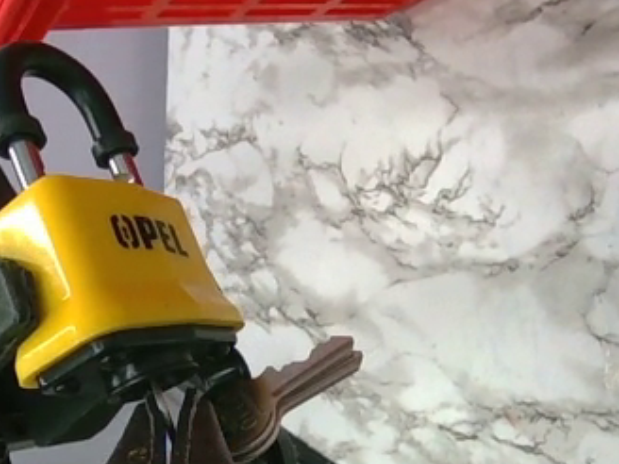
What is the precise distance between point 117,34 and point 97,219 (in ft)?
2.197

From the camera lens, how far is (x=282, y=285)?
588mm

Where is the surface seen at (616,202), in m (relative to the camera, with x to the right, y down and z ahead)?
(0.137, -0.012, 0.357)

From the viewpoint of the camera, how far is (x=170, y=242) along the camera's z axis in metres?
0.147

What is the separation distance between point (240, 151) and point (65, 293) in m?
0.520

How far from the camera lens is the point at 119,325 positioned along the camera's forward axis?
124mm

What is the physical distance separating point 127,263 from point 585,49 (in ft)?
0.981

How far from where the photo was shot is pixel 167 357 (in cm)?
13.4

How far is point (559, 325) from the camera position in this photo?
380 millimetres

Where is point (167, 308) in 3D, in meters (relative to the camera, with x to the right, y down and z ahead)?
(-0.026, 0.014, 0.133)

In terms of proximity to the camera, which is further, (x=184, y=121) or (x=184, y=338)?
(x=184, y=121)

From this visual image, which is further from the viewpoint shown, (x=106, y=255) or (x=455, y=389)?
(x=455, y=389)

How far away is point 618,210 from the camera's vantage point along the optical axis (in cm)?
35.6

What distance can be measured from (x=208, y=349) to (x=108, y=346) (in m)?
0.028

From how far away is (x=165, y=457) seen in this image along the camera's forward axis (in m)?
0.106

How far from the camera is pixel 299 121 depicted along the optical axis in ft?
1.853

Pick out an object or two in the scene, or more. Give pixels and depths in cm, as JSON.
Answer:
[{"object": "spare key", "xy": [316, 370], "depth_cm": 16.9}, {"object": "padlock", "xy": [106, 278], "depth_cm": 12.7}]

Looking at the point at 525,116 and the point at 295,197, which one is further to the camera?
the point at 295,197
